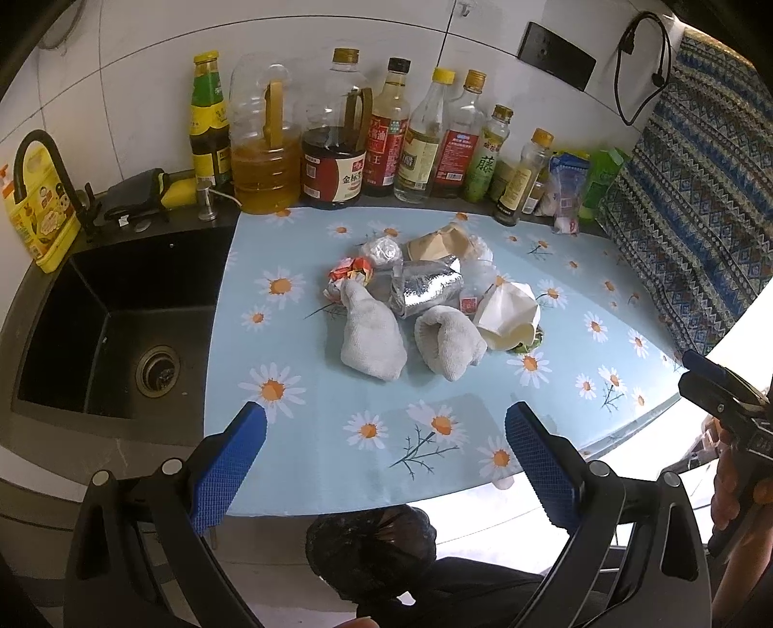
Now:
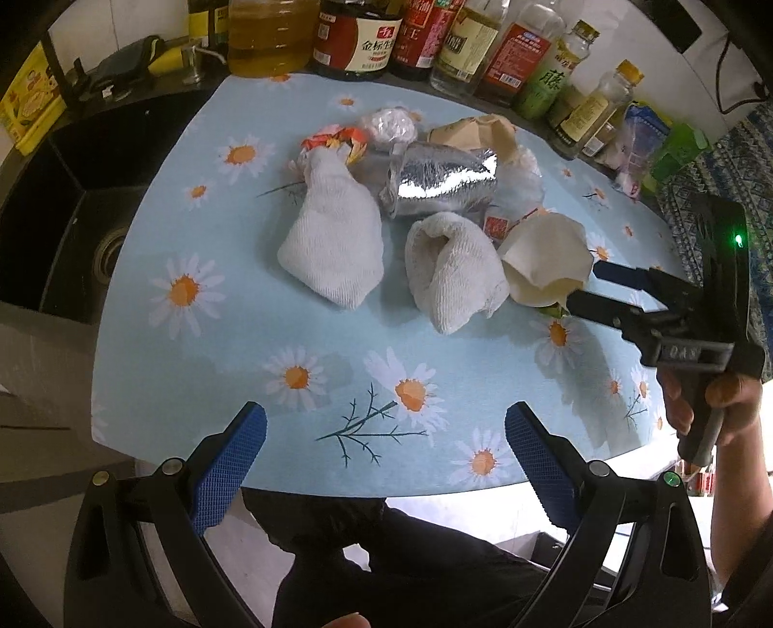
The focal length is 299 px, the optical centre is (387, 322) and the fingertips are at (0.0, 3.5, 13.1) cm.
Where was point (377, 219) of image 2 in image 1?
[394, 321]
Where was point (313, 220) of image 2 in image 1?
[361, 331]
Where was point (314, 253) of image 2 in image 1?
[366, 352]
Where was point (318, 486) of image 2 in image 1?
[397, 496]
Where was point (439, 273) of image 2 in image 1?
[441, 346]
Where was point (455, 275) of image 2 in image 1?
[451, 345]
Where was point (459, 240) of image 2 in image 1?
[448, 324]
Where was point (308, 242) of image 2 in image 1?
[361, 346]
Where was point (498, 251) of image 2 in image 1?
[473, 321]
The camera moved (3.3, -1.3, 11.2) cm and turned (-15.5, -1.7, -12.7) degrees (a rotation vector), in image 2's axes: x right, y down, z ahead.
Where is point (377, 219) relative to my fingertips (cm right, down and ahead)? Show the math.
In image 1: (394, 321)
Lens distortion: small
Corrected for the turn = (394, 321) rotated by (15.5, 1.7, 12.7) degrees = (413, 241)
Parallax in x = 413 − 377 = 36 px
Pixels from centre = 413 − 387 = 26 px
Depth = (focal length × move right − pixels from centre × move ahead) / parallax = (299 × 3.3 − 26 × 11.2) / 36 = (986.7 − 291.2) / 36 = 695.5 / 36 = 19.3 cm
Right of the camera ≈ -0.7 cm
Down from the camera ≈ -7.0 cm
From the fingertips = (right, down, depth) − fingertips = (-0.7, -7.0, 19.3) − (0.0, 3.5, 13.1) = (-0.7, -10.5, 6.2) cm
Between the fingers? no
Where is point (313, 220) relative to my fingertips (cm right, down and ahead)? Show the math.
In image 1: (361, 331)
Lens distortion: too large to triangulate
Depth by eye ≈ 15.9 cm
Right of the camera ≈ -4.2 cm
Down from the camera ≈ -5.8 cm
From the fingertips = (right, down, depth) − fingertips = (-4.2, -5.8, 15.9) − (0.0, 3.5, 13.1) = (-4.2, -9.3, 2.8) cm
Between the fingers? no
